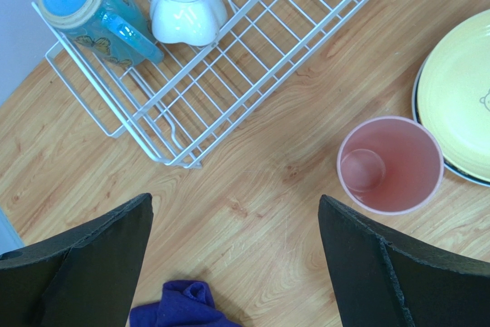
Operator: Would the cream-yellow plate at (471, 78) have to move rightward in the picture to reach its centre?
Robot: no
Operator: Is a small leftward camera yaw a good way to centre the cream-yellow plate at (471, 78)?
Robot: no
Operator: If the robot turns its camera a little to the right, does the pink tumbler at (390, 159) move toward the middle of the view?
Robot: yes
